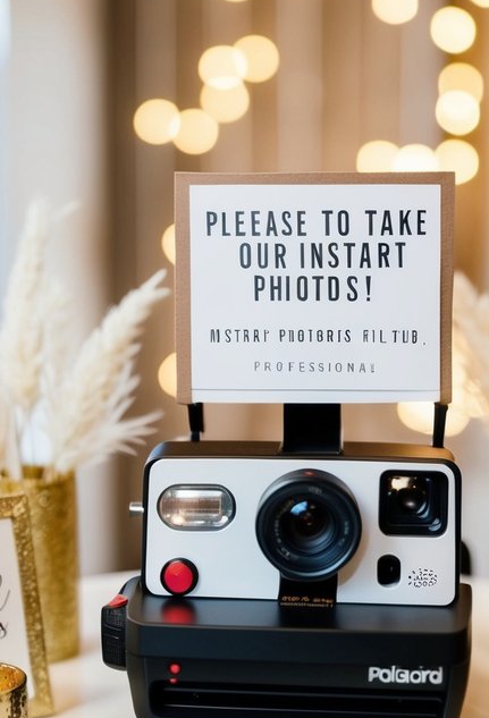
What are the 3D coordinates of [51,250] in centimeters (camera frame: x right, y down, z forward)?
(-44, -25, 284)

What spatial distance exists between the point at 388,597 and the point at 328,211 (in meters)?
0.33

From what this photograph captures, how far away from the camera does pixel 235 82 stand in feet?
8.57

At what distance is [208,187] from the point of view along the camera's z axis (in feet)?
3.47

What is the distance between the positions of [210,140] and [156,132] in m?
0.14

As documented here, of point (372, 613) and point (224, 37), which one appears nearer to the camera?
point (372, 613)

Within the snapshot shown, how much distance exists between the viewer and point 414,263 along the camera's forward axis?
3.45 feet

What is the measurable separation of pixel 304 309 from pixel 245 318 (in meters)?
0.05

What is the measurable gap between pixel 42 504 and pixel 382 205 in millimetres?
448

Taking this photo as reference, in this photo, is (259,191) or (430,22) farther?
(430,22)

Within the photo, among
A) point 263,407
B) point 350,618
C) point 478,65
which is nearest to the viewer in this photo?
point 350,618

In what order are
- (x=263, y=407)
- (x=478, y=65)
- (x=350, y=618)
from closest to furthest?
(x=350, y=618), (x=478, y=65), (x=263, y=407)

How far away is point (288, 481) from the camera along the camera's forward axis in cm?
99

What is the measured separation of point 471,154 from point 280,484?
1.47 metres

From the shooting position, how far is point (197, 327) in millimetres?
1067

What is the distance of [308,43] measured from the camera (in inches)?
99.1

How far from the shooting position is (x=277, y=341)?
106 cm

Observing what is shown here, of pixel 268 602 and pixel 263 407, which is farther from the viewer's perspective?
pixel 263 407

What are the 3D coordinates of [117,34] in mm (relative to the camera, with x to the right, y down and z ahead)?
(-291, -744, 2801)

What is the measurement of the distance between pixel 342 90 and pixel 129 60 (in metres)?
0.55

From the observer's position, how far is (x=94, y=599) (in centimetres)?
140

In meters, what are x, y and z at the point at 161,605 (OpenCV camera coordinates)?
(-0.07, 0.20, 1.01)

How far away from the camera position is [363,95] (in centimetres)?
247
